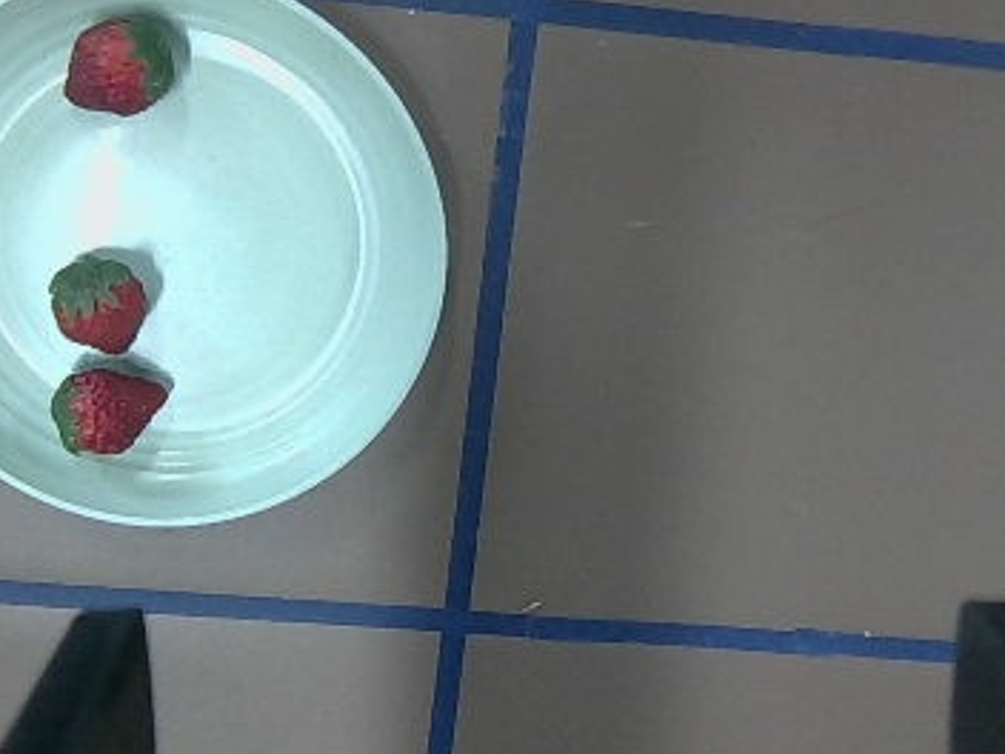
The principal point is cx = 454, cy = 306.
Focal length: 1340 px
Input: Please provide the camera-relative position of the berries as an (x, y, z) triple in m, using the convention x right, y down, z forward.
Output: (-0.121, -0.002, 0.458)
